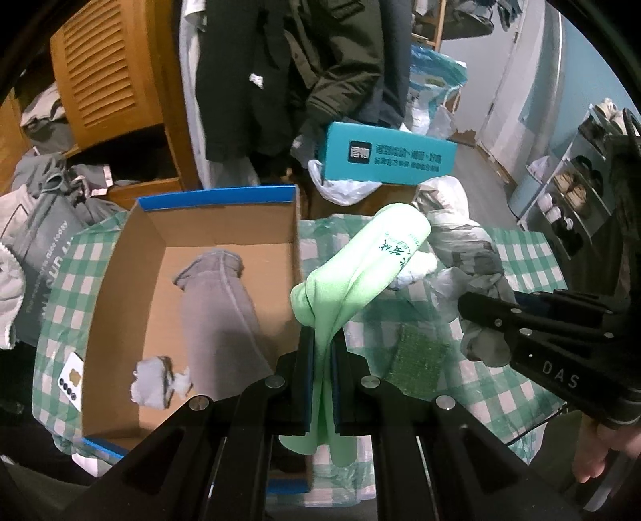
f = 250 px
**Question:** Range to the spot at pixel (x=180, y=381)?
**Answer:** 0.229 metres

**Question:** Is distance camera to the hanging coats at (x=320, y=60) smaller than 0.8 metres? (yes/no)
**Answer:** Yes

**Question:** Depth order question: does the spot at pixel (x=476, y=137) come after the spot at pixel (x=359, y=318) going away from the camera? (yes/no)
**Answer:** Yes

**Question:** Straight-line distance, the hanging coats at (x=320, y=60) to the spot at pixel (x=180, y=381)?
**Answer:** 0.687 metres

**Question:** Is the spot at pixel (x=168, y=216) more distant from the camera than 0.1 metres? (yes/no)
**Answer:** Yes

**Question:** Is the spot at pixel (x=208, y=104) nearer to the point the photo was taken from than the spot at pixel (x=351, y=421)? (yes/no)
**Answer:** No

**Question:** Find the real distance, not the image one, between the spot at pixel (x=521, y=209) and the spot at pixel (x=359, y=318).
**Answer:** 1.390 metres

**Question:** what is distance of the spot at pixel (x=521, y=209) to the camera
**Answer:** 1.025 metres

